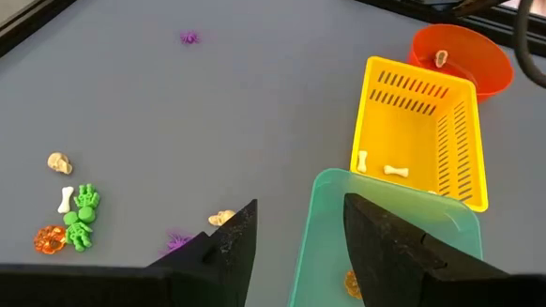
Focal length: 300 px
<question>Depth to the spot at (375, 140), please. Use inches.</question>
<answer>About 13.2 inches.</answer>
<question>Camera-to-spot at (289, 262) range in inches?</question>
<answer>About 10.3 inches.</answer>
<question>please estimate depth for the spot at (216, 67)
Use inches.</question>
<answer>About 14.7 inches.</answer>
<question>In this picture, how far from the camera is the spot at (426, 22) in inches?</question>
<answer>About 18.2 inches.</answer>
